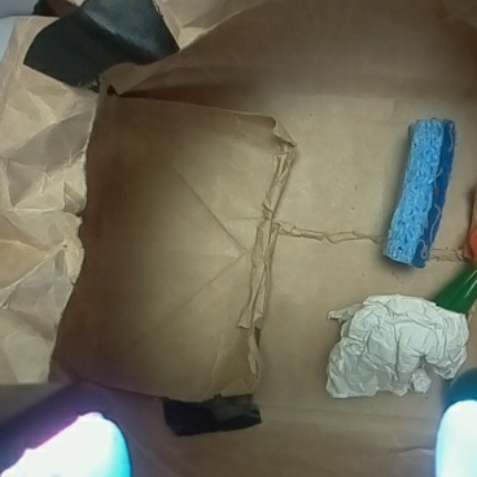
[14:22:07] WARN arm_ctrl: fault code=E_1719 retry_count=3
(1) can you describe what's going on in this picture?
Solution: the camera is looking down at brown paper with creases, folds and some black tape on it. on the right there's a blue sponge, a crumpled piece of white paper, and something green and orange partly cut off by the edge. two bright, pale gripper tips show at the bottom corners.
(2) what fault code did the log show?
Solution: E_1719
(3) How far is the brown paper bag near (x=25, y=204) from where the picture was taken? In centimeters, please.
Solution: Approximately 11.8 cm.
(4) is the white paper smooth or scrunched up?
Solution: scrunched up
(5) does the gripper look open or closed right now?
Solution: open
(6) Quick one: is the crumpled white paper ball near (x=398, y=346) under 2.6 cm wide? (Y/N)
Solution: N.
